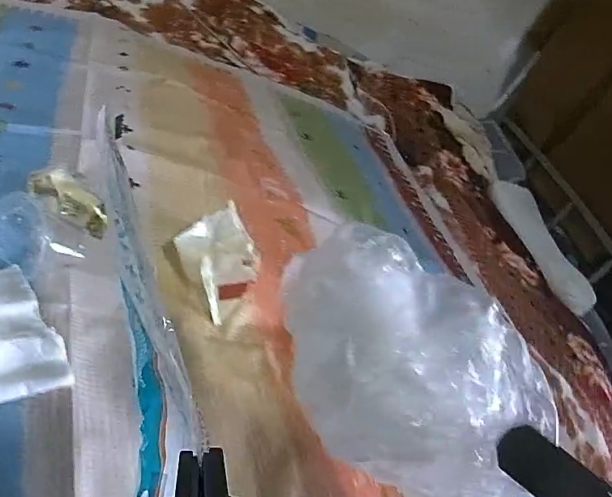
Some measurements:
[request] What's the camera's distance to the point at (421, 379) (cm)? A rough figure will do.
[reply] ~16 cm
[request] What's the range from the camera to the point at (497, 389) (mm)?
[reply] ~158 mm
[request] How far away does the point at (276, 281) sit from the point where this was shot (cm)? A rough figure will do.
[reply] ~51 cm
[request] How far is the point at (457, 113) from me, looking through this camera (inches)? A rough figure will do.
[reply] ~55 in
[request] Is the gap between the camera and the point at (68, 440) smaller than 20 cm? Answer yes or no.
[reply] no
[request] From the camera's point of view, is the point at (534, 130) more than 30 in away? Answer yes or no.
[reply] yes
